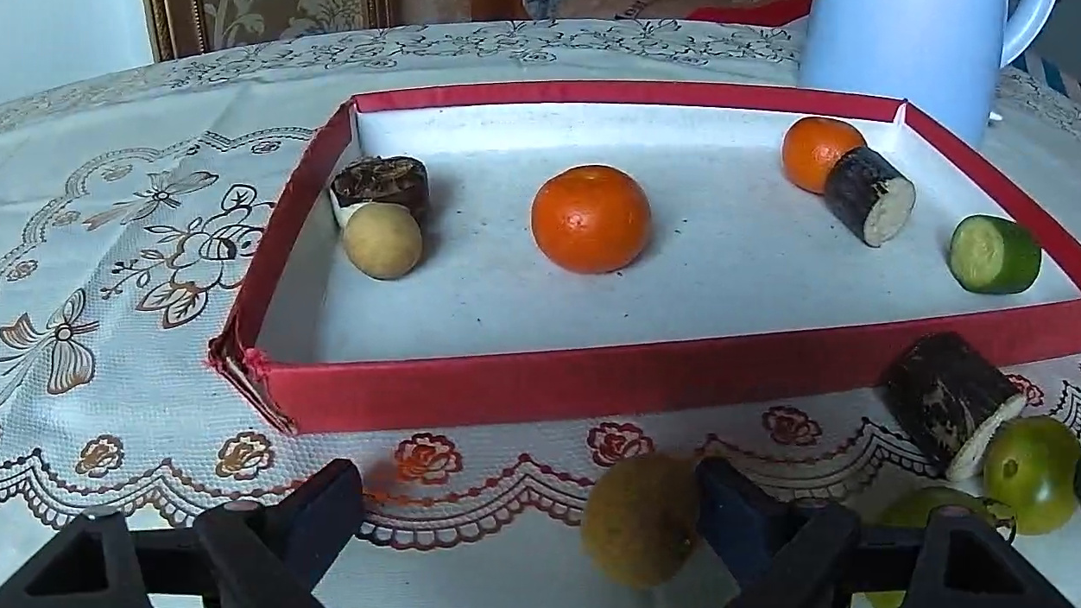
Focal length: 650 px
To spot the tray at (x=752, y=296) near the beginning of an edge-to-edge sweep of the photo, should the sweep begin at the left or right edge?
Right.
From the camera's view, does putting your hand on the left side of the small tan fruit at (x=383, y=242) and pushing move the small tan fruit at (x=383, y=242) toward the big orange at (x=589, y=218)?
Yes.
